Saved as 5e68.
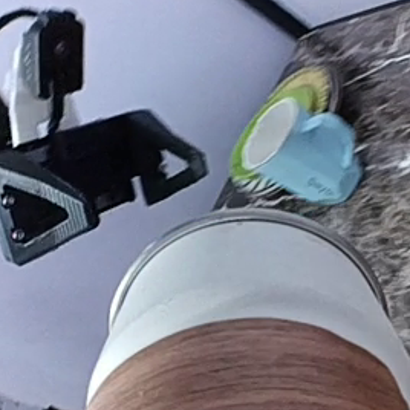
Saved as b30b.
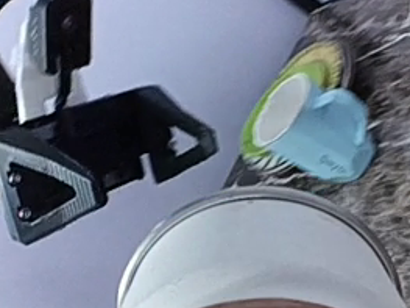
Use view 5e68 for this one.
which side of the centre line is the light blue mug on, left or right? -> right
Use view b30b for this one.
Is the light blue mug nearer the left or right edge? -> right
